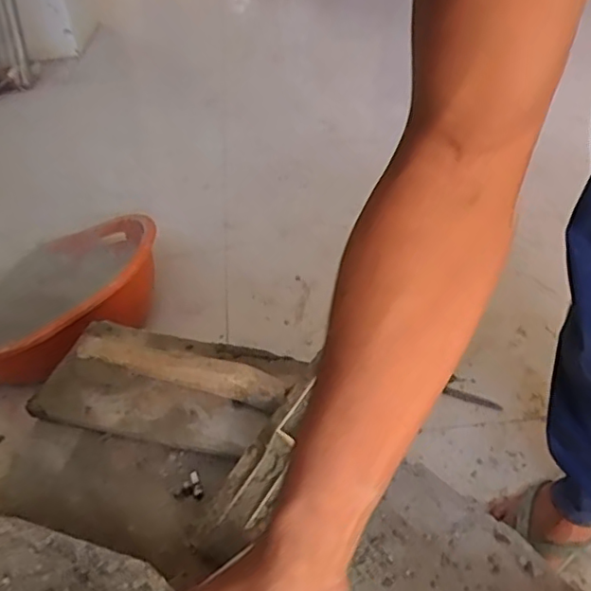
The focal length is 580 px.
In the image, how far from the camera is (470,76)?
10.78 inches

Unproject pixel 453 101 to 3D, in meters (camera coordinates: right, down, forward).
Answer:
(0.080, -0.099, 0.287)

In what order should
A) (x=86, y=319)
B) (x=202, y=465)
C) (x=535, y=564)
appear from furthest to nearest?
(x=86, y=319)
(x=202, y=465)
(x=535, y=564)

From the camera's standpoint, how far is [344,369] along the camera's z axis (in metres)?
0.329

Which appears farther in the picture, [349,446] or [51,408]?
[51,408]

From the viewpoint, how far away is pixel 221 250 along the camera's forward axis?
4.428 feet

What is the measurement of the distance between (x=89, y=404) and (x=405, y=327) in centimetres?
56.8

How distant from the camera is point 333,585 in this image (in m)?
0.331

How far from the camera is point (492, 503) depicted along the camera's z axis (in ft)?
2.747

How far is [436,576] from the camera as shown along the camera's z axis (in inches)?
24.45

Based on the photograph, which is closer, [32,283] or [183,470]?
[183,470]

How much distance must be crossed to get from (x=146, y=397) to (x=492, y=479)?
52.0 cm

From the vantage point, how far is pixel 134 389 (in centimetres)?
77.6

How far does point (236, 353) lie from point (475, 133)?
0.570 m

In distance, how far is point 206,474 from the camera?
0.707 metres

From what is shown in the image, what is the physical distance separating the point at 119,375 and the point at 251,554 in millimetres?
500

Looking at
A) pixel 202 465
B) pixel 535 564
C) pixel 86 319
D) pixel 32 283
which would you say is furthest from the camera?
pixel 32 283

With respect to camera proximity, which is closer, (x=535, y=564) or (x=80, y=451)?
(x=535, y=564)

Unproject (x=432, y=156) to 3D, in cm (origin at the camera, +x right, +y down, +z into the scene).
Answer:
(7.9, -8.0, 32.7)

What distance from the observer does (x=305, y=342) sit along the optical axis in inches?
42.19

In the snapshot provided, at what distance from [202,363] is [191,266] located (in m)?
0.551

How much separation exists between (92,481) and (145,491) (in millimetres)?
66

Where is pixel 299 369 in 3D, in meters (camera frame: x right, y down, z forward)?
(0.006, 0.101, 0.793)
